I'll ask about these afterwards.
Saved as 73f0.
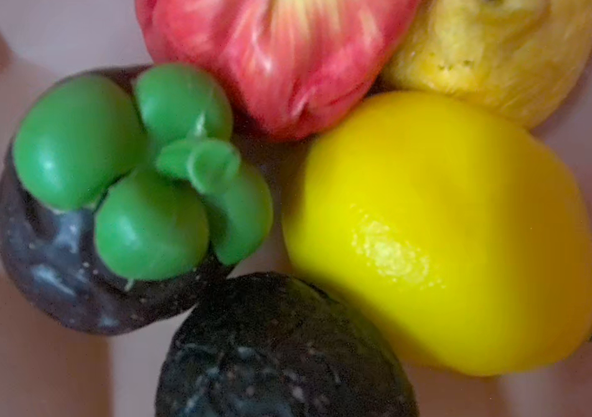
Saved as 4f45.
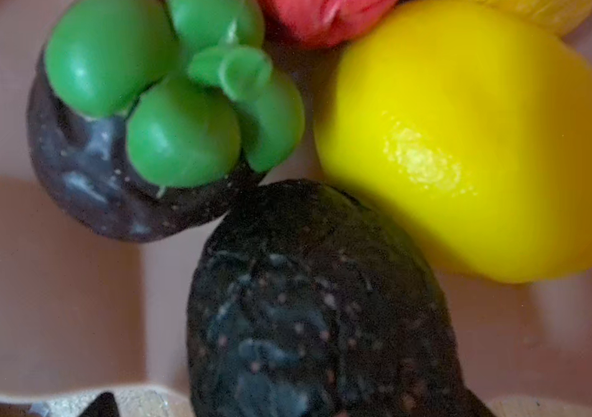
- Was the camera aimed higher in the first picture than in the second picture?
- yes
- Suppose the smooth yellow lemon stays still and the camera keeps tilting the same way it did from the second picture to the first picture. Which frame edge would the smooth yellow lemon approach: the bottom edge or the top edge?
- the bottom edge
